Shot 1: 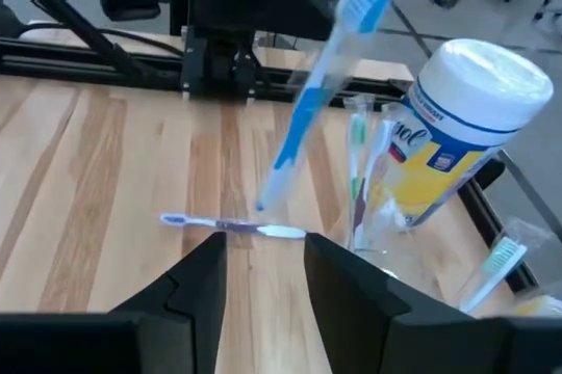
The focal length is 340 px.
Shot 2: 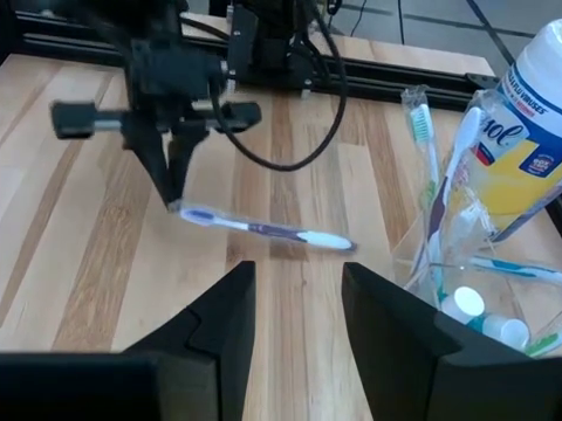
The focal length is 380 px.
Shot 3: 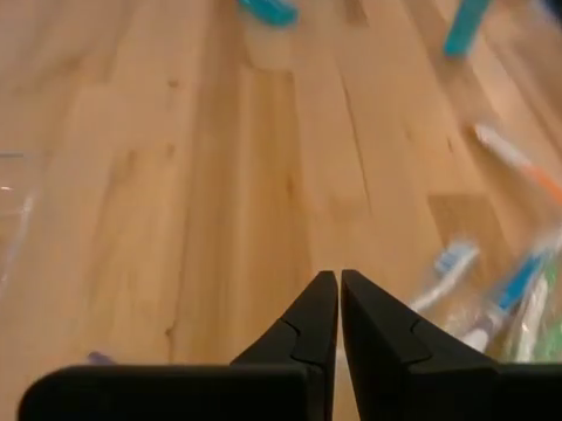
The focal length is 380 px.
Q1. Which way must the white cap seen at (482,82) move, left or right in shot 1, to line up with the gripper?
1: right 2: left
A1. 2

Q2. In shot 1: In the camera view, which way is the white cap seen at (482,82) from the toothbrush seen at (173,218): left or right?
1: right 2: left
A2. 1

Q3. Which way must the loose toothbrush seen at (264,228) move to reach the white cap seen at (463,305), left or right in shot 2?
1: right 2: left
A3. 1

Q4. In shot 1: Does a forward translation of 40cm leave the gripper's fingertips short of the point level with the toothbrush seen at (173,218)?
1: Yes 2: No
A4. 2

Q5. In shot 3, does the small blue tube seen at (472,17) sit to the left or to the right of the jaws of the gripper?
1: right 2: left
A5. 1

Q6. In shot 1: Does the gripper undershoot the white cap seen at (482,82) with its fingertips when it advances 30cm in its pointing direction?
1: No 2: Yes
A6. 1

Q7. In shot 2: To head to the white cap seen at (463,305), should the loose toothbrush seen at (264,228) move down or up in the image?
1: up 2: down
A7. 2

